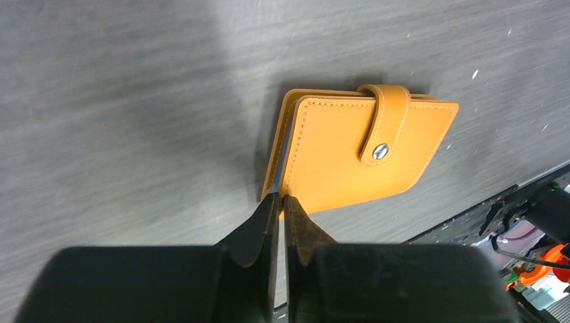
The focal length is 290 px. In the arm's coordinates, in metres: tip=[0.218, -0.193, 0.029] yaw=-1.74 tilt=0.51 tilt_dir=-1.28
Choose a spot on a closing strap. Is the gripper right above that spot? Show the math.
Closing strap: pixel (392, 94)
Going straight down, the gripper lands at: (265, 179)
Offset right in the image ≈ 0.059 m
Offset up in the image ≈ 0.048 m
Image right, in the arm's axes = (cos(yaw), sin(yaw)) = (cos(-1.74), sin(-1.74)) = (-0.168, -0.986)
Image up, in the arm's axes = (-sin(yaw), cos(yaw)) = (0.986, -0.168)
Move = offset right · image right + offset up · image up = 0.059 · (-0.168, -0.986) + 0.048 · (0.986, -0.168) = (0.037, -0.066) m
New position = tip + move = (0.218, -0.193) + (0.037, -0.066) = (0.255, -0.259) m
Length of the move = √(0.037² + (-0.066)²) = 0.076 m
Lined up (within 0.02 m)? 0.076 ≥ 0.02, so no
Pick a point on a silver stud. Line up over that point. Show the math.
Silver stud: pixel (380, 151)
Going straight down, the gripper lands at: (265, 179)
Offset right in the image ≈ 0.056 m
Offset up in the image ≈ 0.017 m
Image right, in the arm's axes = (cos(yaw), sin(yaw)) = (cos(-1.74), sin(-1.74)) = (-0.168, -0.986)
Image up, in the arm's axes = (-sin(yaw), cos(yaw)) = (0.986, -0.168)
Move = offset right · image right + offset up · image up = 0.056 · (-0.168, -0.986) + 0.017 · (0.986, -0.168) = (0.007, -0.058) m
New position = tip + move = (0.218, -0.193) + (0.007, -0.058) = (0.225, -0.251) m
Length of the move = √(0.007² + (-0.058)²) = 0.058 m
Lined up already (within 0.02 m)? 0.058 ≥ 0.02, so no
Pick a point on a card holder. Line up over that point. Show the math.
Card holder: pixel (359, 138)
Going straight down, the gripper lands at: (265, 179)
Offset right in the image ≈ 0.043 m
Offset up in the image ≈ 0.027 m
Image right, in the arm's axes = (cos(yaw), sin(yaw)) = (cos(-1.74), sin(-1.74)) = (-0.168, -0.986)
Image up, in the arm's axes = (-sin(yaw), cos(yaw)) = (0.986, -0.168)
Move = offset right · image right + offset up · image up = 0.043 · (-0.168, -0.986) + 0.027 · (0.986, -0.168) = (0.019, -0.047) m
New position = tip + move = (0.218, -0.193) + (0.019, -0.047) = (0.237, -0.240) m
Length of the move = √(0.019² + (-0.047)²) = 0.051 m
Lined up already (within 0.02 m)? 0.051 ≥ 0.02, so no
